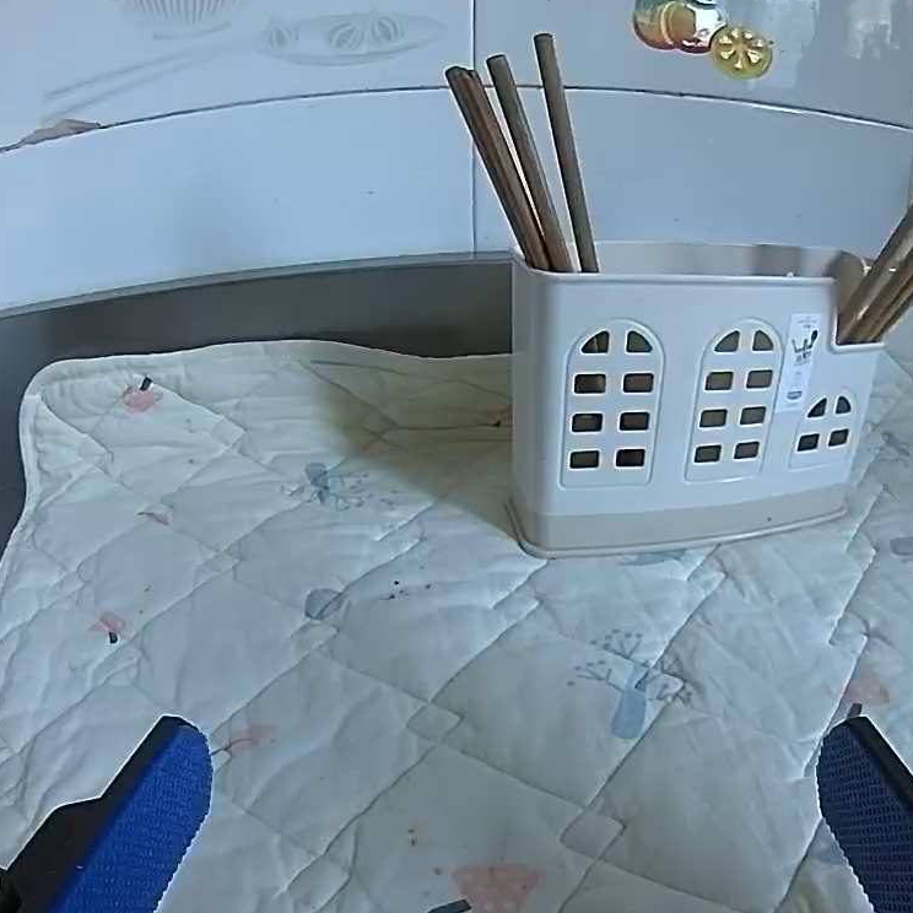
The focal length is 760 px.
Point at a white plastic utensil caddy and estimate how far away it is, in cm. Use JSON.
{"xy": [687, 400], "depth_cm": 34.4}
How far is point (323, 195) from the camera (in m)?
0.428
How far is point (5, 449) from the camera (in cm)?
44.4
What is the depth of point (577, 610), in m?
0.340
